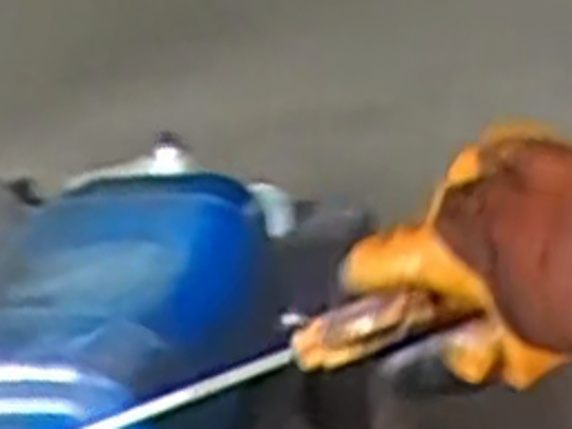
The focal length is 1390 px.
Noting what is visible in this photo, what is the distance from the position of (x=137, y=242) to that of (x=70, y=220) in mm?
138

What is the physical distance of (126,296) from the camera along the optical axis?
145.8cm

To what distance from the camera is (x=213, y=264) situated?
1563 mm

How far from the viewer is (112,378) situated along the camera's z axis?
1.314 meters

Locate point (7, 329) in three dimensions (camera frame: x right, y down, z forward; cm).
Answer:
(-26.8, 11.3, 139.8)

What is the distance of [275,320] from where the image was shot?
5.509 ft

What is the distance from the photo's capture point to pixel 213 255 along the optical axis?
5.131 feet

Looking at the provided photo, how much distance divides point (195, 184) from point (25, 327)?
0.319 metres

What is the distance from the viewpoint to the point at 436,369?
525mm

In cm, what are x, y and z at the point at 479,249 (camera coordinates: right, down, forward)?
(6.8, 1.2, 48.5)

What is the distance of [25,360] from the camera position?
1.348m

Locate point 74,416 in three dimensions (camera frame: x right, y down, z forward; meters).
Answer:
(-0.198, 0.192, 1.345)

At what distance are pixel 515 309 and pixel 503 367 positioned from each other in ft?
0.086

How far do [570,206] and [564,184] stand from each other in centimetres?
1.2

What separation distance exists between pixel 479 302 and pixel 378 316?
3.7cm

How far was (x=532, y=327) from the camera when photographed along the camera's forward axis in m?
0.492

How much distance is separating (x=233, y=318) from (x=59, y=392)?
0.884ft

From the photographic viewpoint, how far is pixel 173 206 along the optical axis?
5.273 feet
